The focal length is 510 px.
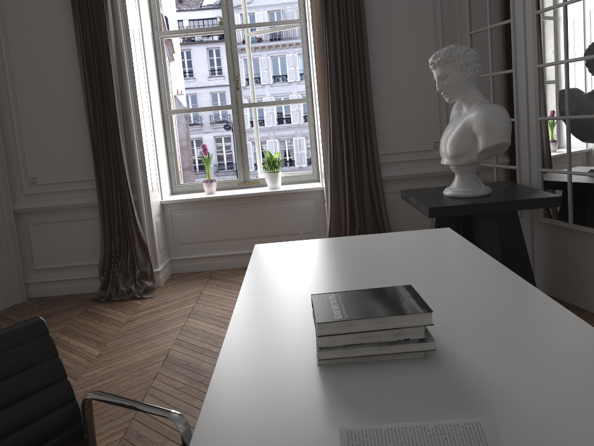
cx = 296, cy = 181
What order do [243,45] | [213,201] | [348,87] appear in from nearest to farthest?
[348,87], [213,201], [243,45]

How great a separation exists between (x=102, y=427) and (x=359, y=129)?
2.73 metres

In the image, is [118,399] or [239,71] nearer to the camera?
[118,399]

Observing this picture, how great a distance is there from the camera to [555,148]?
3.22m

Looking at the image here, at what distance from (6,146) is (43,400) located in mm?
3801

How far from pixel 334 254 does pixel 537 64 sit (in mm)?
2100

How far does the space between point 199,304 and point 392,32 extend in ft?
8.65

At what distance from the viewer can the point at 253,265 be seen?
2.02m

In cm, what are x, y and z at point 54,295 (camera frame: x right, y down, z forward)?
(-207, 97, 438)

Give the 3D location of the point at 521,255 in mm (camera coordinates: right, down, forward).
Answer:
(1420, 468, 3248)

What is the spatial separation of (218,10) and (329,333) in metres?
7.15

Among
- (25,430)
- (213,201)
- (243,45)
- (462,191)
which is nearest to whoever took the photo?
(25,430)

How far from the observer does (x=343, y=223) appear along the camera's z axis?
4.18 metres

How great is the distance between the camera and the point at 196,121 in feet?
25.2

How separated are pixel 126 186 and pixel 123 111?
61 cm

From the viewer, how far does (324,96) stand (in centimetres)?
412

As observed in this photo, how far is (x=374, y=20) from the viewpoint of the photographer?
4162mm

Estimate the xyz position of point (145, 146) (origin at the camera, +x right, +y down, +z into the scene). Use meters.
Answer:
(-1.28, -0.30, 4.33)

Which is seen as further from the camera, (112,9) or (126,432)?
(112,9)

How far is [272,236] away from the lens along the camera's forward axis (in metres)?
4.72

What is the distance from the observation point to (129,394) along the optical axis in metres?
2.60

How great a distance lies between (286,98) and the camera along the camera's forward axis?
773cm
